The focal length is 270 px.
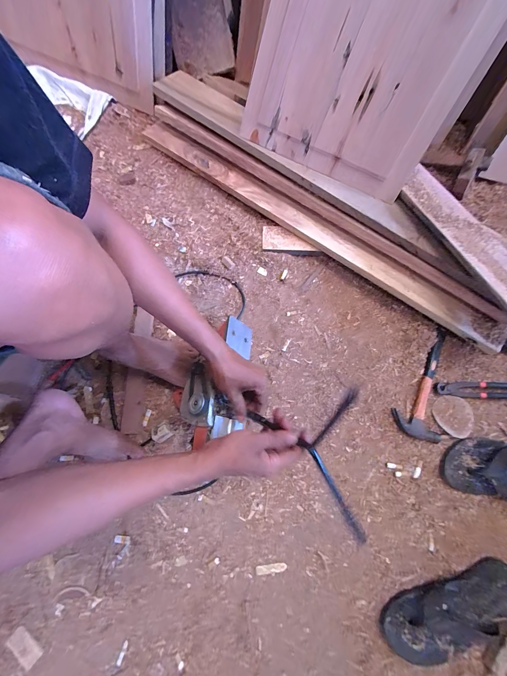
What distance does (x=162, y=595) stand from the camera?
529mm

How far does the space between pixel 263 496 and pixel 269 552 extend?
0.343ft

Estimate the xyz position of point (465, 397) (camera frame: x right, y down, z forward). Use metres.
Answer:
(0.495, 0.139, 0.631)

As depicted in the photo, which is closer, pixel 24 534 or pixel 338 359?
pixel 24 534

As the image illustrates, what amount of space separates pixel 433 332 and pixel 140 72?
1042 mm

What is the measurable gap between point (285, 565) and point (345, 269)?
2.214 feet

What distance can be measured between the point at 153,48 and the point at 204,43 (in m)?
0.199

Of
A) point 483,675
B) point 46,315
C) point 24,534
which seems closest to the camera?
point 46,315

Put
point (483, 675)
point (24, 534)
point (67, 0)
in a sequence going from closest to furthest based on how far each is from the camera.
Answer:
point (24, 534), point (483, 675), point (67, 0)

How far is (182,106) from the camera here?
2.393ft

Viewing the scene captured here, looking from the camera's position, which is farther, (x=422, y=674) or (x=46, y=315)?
(x=422, y=674)

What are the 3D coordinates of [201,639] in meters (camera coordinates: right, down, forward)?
(-0.099, 0.571, 0.513)

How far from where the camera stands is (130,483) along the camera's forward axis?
0.307 m

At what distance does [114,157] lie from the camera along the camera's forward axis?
76.6cm

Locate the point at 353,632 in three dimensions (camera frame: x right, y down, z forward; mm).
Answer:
(193, 569, 522)

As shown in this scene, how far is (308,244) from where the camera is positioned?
26.41 inches

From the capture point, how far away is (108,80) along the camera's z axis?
30.61 inches

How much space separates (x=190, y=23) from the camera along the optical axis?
815 millimetres

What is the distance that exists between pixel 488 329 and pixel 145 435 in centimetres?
78.7

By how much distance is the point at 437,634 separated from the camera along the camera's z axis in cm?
51.0

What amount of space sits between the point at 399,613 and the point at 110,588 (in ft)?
1.844

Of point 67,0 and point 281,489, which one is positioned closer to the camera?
point 281,489

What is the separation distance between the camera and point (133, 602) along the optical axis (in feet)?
1.721
